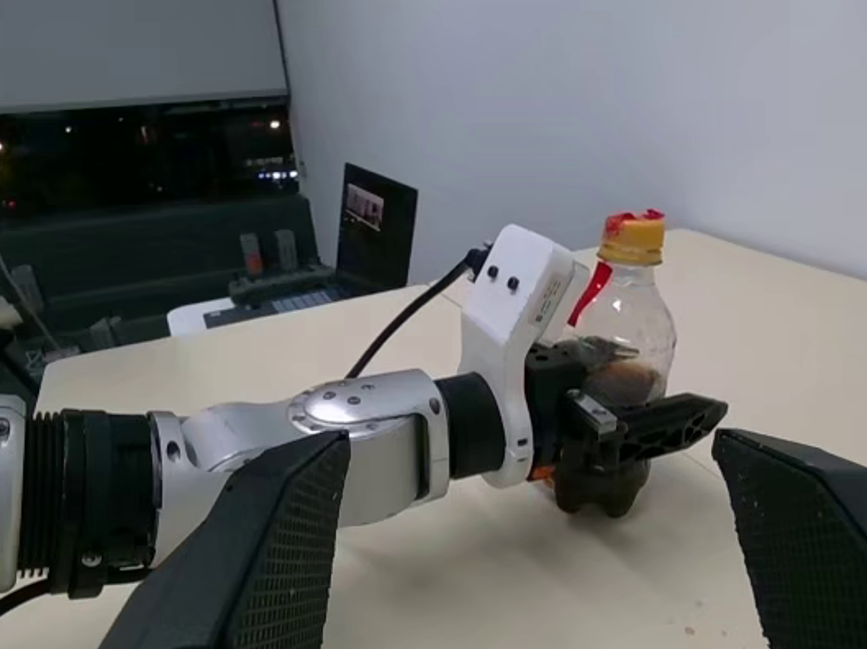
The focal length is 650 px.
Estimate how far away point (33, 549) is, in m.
0.21
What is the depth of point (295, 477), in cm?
7.9
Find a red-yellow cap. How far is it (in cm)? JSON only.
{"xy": [631, 236], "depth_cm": 30.8}
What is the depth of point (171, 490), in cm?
22.1
